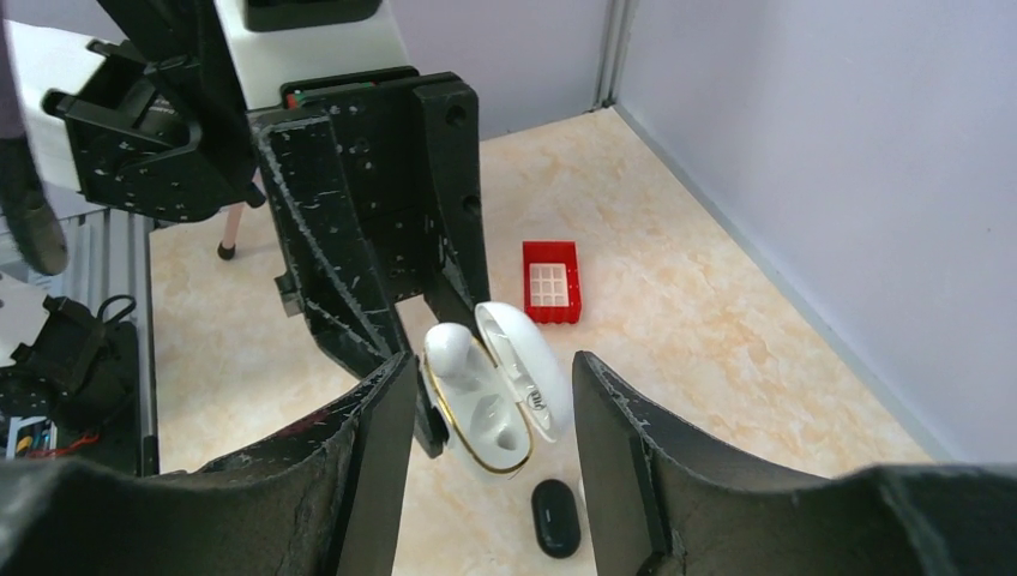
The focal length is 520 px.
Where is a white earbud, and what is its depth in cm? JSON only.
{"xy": [450, 339], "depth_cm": 16.9}
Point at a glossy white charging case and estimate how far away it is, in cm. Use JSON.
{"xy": [499, 389], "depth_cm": 16.9}
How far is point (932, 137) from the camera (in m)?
0.453
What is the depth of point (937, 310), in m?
0.498
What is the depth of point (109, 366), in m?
0.543
